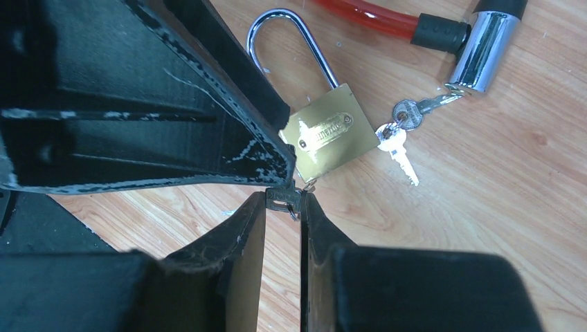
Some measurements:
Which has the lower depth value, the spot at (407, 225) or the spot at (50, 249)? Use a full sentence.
Between the spot at (407, 225) and the spot at (50, 249), the lens is nearest to the spot at (407, 225).
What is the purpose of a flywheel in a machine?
A flywheel stores rotational energy and helps to smooth out variations in a machine's speed.
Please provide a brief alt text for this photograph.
Robot gripper near a padlock and keys
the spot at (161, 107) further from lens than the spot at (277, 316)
nope
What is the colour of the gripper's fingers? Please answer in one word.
Black
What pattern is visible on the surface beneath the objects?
The surface displays a light wood-grain pattern.
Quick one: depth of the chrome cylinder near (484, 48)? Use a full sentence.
Looking through the camera, the chrome cylinder near (484, 48) is about 15.4 cm away.
